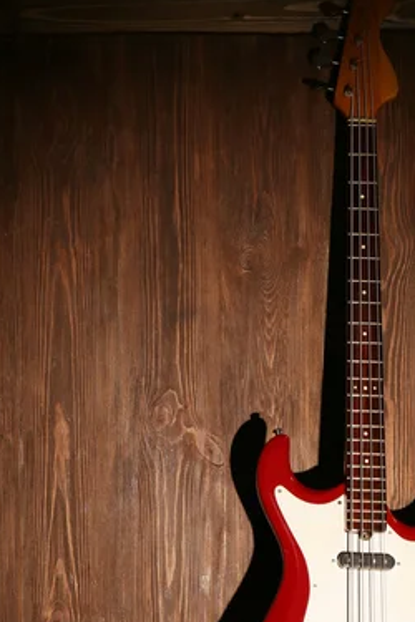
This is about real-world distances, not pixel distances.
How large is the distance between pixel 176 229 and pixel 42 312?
0.93 feet

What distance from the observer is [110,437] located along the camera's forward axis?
170 centimetres

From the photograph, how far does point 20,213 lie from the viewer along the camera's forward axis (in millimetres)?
1723

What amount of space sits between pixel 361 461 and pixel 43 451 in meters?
0.56

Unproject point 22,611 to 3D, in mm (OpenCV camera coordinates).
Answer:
(-327, 531, 1656)

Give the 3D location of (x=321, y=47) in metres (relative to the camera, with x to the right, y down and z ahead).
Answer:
(0.20, -0.46, 1.71)

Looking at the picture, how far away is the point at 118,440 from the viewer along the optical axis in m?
1.70

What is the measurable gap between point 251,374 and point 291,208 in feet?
1.01

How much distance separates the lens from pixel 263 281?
1733mm

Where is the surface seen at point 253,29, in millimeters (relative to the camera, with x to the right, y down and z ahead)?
(82, -510, 1766)

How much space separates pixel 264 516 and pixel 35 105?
848 mm

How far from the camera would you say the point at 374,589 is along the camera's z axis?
1530 millimetres

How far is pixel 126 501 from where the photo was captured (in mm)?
1686

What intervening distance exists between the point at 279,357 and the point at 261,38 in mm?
581

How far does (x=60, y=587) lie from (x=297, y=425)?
0.51 m

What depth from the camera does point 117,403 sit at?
170 centimetres

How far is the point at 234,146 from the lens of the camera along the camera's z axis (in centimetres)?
175

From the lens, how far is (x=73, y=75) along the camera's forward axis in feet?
5.76
